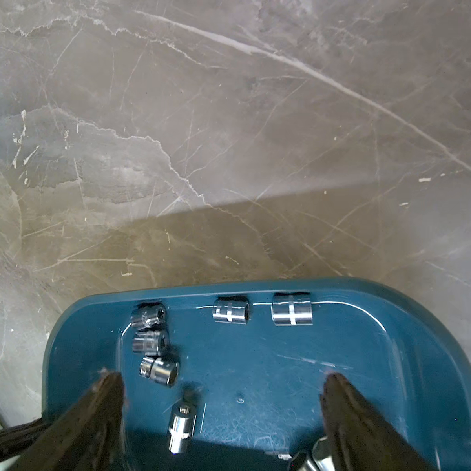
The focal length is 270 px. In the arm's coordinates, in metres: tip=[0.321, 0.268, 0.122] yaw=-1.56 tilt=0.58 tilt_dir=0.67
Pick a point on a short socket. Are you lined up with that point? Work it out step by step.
Short socket: at (161, 370)
Spot straight below the gripper: (269, 310)
Offset right in the image: about -0.082 m
Offset up in the image: about -0.050 m
Image right, in the arm's axes = (cos(yaw), sin(yaw)) = (cos(-1.56), sin(-1.56)) = (0.011, -1.000)
Image up, in the arm's axes = (-sin(yaw), cos(yaw)) = (1.000, 0.011)
Move = offset right * image right + offset up * image up = -0.082 * (0.011, -1.000) + (-0.050) * (1.000, 0.011) = (-0.051, 0.081) m
Target = tip + move = (0.321, 0.268) + (-0.051, 0.081) = (0.270, 0.349) m
Length of the move = sqrt((-0.051)^2 + 0.081^2) = 0.096 m
Lined up (within 0.02 m)? 0.096 >= 0.02, so no
